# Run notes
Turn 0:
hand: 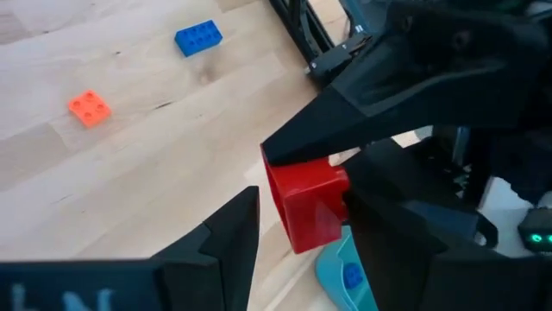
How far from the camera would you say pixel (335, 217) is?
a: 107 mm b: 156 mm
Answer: a
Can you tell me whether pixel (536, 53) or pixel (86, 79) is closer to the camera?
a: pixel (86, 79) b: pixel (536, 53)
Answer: b
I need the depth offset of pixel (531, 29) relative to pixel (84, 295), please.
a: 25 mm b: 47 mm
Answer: b
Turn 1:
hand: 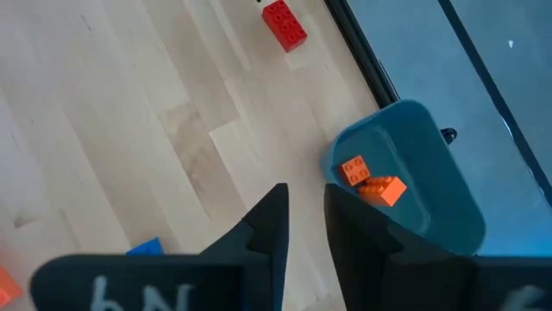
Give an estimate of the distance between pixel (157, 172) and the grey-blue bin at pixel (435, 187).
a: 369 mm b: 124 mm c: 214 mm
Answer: a
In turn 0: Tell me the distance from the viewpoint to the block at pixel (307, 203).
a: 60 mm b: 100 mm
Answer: b
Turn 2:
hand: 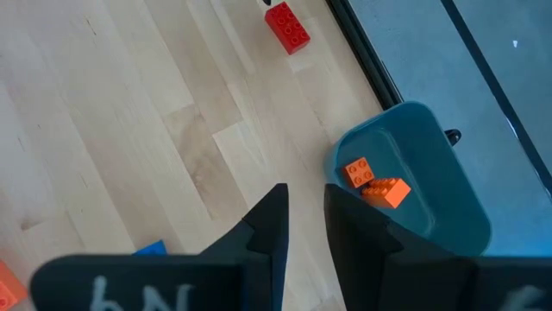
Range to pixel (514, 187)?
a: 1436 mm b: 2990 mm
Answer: a
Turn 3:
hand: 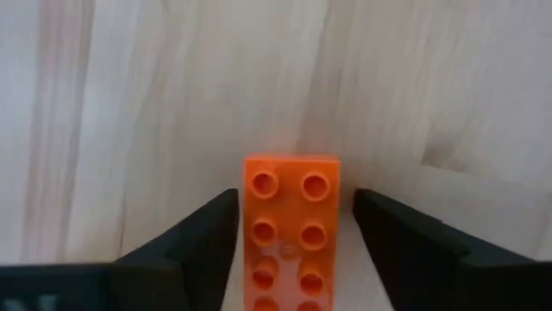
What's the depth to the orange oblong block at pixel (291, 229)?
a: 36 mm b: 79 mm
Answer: b
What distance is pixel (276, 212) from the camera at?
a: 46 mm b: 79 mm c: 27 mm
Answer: b
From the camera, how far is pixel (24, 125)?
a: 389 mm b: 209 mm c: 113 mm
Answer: c
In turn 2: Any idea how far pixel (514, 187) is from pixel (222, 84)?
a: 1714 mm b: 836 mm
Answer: a
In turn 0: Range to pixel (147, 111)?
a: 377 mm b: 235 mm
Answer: a
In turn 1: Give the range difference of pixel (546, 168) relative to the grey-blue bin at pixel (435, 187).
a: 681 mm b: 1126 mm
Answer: b
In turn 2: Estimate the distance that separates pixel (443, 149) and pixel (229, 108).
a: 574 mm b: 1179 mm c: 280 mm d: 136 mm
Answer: c
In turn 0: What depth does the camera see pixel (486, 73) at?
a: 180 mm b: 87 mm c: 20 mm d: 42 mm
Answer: b
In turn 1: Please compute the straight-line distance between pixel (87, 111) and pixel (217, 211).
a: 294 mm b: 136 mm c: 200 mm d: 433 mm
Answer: c
